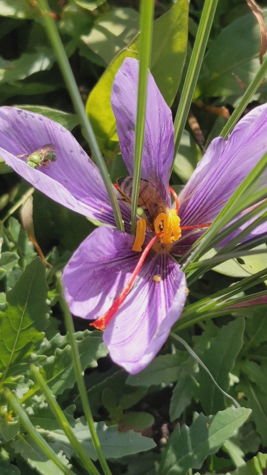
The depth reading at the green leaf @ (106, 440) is 15.4 cm.
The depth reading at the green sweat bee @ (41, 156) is 14.0 cm.
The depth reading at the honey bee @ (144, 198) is 15.6 cm.
